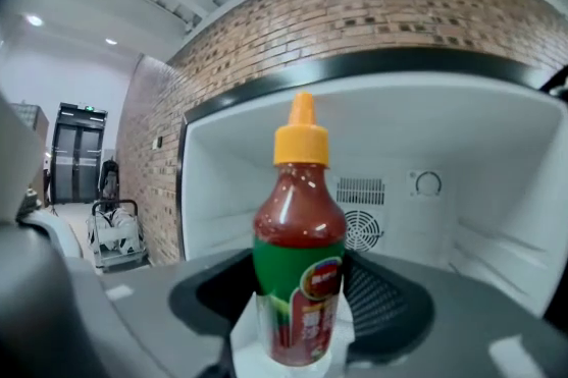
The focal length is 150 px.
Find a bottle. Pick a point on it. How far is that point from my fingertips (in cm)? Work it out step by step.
Where the fingertips would meet: at (288, 250), depth ≈ 10.7 cm
Bottle: at (299, 225), depth ≈ 6.8 cm
Forward = object depth - fingertip depth = 6.8 - 10.7 = -3.9 cm
Right of the fingertips ≈ 0.8 cm
Down from the fingertips ≈ -3.1 cm
Straight-line distance = √(forward² + right² + down²) = √((-3.9)² + 0.8² + (-3.1)²) = 5.0 cm
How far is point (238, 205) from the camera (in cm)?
23.5
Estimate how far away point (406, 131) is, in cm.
12.5
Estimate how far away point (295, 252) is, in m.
0.07
